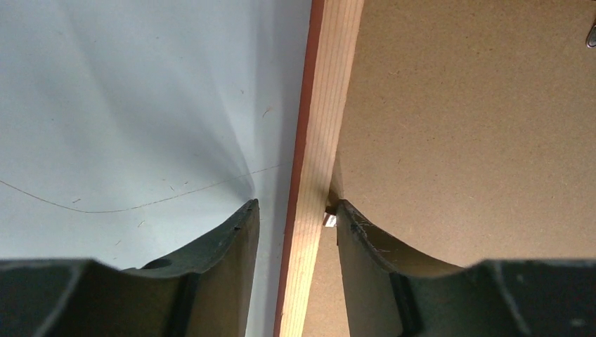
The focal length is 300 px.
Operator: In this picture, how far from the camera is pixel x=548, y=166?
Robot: 16.4 centimetres
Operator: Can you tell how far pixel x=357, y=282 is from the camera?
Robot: 9.4 centimetres
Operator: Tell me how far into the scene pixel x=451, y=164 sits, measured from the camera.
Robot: 15.3 centimetres
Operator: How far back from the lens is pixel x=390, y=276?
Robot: 6.1 centimetres
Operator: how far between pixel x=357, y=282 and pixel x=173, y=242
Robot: 10.5 centimetres
